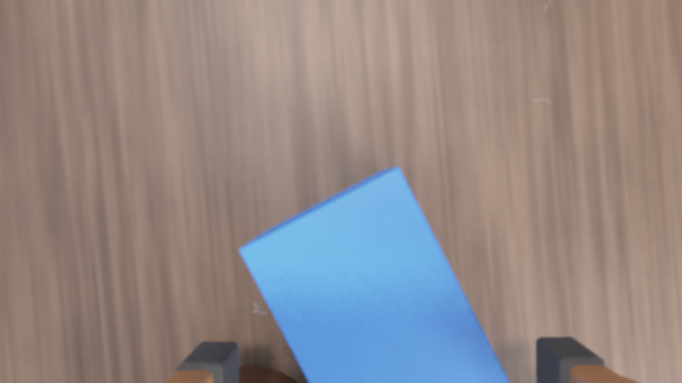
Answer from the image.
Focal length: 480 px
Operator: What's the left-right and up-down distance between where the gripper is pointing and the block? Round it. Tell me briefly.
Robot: Needs 0cm to the left and 2cm up to point at the block.
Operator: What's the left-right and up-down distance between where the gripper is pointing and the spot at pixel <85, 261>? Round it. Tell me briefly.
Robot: Needs 10cm to the left and 2cm up to point at the spot at pixel <85, 261>.
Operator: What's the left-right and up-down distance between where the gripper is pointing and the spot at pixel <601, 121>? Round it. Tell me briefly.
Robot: Needs 7cm to the right and 7cm up to point at the spot at pixel <601, 121>.
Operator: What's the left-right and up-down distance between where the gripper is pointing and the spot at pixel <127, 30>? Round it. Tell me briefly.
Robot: Needs 8cm to the left and 10cm up to point at the spot at pixel <127, 30>.
